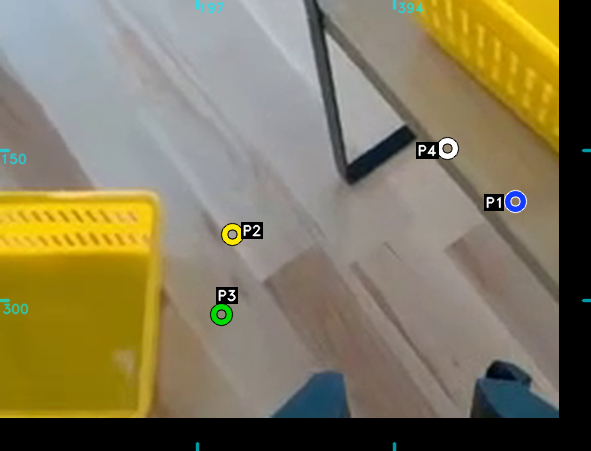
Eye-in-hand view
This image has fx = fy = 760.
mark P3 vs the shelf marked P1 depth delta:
149 millimetres
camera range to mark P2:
427 millimetres
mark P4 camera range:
272 millimetres
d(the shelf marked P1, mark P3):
197 millimetres
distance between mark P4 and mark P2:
181 millimetres
